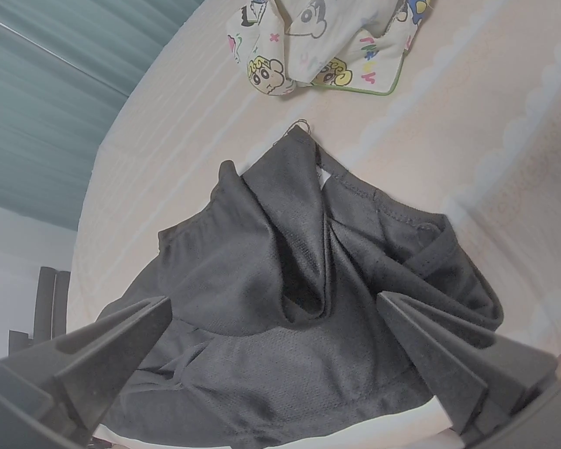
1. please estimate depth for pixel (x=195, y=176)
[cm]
The distance between the lens and pixel (x=195, y=176) is 26.5 cm.
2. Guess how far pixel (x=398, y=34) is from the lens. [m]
From the lens, pixel (x=398, y=34) is about 0.124 m away.
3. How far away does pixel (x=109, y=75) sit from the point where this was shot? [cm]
The camera sees pixel (x=109, y=75) at a depth of 102.0 cm.
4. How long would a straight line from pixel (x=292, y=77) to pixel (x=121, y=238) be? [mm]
The distance separating pixel (x=292, y=77) and pixel (x=121, y=238) is roughly 409 mm.
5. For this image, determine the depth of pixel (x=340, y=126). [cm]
In camera coordinates, pixel (x=340, y=126) has a depth of 16.6 cm.
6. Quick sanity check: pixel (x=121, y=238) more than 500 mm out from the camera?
no
